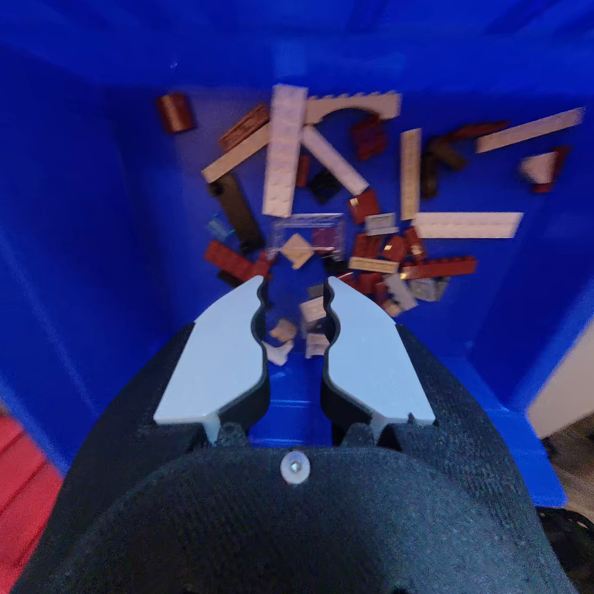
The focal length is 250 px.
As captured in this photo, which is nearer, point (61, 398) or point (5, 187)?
point (5, 187)

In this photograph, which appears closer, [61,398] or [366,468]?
[366,468]

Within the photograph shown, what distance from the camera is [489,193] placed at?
15.4 cm

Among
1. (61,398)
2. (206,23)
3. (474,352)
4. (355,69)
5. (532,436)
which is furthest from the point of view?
(474,352)

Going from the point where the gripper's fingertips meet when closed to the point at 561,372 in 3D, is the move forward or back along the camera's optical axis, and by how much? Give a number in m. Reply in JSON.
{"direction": "forward", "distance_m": 0.080}

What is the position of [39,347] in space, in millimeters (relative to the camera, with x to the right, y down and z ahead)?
(-122, 24, 118)

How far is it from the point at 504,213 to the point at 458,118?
6.5 centimetres

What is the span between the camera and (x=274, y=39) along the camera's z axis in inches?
3.63

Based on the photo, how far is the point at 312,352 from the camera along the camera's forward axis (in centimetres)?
21.1

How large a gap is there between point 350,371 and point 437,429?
25mm

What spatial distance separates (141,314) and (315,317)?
129 millimetres

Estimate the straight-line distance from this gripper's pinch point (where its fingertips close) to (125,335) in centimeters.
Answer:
12.4

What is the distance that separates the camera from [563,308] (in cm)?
14.3

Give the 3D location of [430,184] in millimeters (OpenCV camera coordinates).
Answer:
(79, -67, 147)

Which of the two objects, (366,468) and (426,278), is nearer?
(366,468)

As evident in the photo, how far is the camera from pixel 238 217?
164 mm

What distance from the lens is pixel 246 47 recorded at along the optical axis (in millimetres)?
98

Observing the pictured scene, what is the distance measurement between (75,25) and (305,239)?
0.13 metres

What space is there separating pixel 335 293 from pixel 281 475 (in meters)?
0.08

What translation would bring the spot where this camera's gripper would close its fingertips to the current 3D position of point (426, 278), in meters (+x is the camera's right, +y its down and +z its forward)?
(0.092, -0.004, 0.031)

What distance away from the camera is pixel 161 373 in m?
0.07

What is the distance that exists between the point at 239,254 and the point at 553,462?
7.632 ft

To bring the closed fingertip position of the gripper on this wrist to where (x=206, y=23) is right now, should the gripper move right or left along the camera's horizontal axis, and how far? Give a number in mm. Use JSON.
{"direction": "left", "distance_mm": 30}

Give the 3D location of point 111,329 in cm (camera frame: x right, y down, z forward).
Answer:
(-11.7, 2.1, 15.7)

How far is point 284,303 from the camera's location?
198 mm

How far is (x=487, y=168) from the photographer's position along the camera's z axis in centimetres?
14.7

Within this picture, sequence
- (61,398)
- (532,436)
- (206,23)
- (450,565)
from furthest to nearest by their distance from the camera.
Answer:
(532,436) > (61,398) > (206,23) > (450,565)
